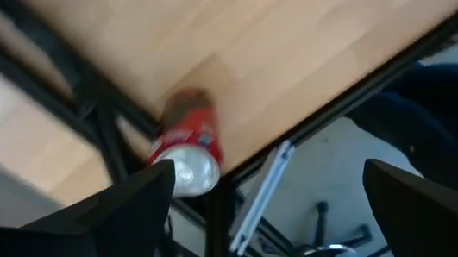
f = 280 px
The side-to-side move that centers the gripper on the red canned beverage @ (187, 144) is 5.4 cm left.
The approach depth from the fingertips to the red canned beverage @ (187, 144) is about 11.4 cm.
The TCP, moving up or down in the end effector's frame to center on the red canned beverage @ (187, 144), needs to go 4.1 cm down.
